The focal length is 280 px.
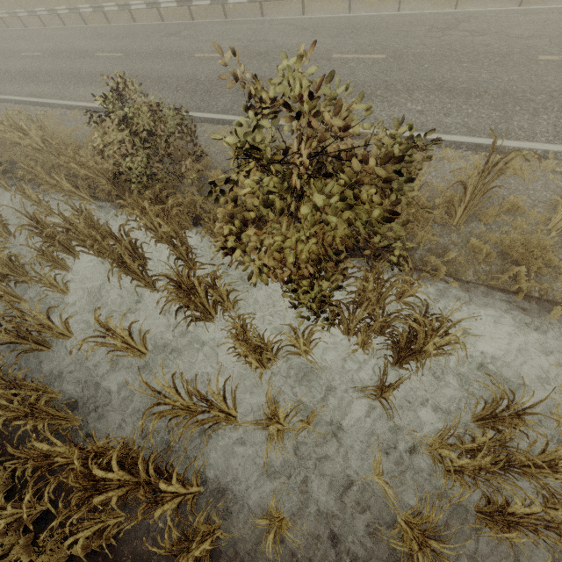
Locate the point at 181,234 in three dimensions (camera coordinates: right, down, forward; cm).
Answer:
(-227, -105, 640)

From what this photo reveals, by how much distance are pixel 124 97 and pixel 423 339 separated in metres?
8.13

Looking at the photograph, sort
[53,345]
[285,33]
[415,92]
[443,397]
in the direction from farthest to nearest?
[285,33]
[415,92]
[53,345]
[443,397]

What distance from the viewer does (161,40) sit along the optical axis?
12984 mm

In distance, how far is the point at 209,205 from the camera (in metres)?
7.26

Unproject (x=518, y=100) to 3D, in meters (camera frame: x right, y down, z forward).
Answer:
(5.98, -4.54, 7.07)

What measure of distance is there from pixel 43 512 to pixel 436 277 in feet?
26.4

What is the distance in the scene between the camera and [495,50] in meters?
8.25

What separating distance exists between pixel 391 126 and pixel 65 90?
44.8 ft

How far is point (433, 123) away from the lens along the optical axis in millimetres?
7246

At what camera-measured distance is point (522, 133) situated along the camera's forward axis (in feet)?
21.6

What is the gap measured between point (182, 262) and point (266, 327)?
2.85m

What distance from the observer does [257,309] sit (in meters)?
6.07

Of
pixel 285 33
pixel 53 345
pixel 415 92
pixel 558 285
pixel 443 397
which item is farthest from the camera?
pixel 285 33

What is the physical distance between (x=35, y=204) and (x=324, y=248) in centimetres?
866

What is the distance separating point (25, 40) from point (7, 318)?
19.6m

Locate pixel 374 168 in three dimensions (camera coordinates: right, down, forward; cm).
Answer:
(97, -117, 291)

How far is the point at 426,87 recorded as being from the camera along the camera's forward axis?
7941 mm

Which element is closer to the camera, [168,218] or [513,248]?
[513,248]

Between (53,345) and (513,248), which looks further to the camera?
(53,345)

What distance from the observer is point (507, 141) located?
6.55m

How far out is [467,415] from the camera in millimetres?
4500

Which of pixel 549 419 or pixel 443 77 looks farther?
pixel 443 77
